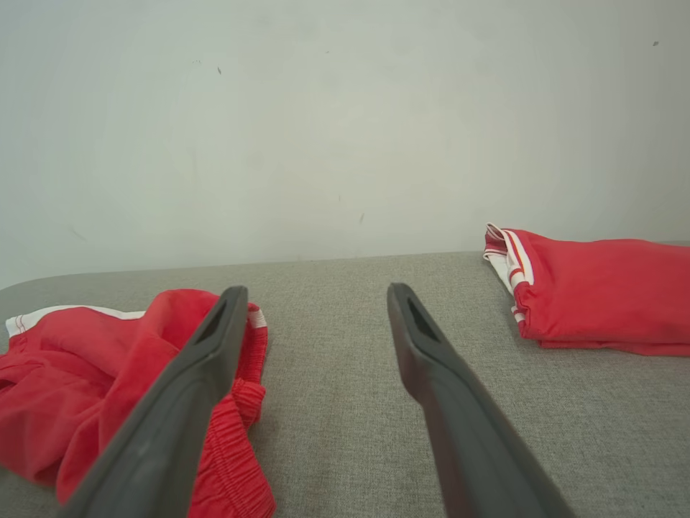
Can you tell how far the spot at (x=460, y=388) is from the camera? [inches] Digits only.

2.9

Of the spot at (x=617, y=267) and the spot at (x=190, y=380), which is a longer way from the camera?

spot at (x=617, y=267)

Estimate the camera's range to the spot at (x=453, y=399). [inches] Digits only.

2.9

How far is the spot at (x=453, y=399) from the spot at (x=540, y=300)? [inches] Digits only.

8.0

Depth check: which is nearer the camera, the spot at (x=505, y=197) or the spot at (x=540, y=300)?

spot at (x=540, y=300)

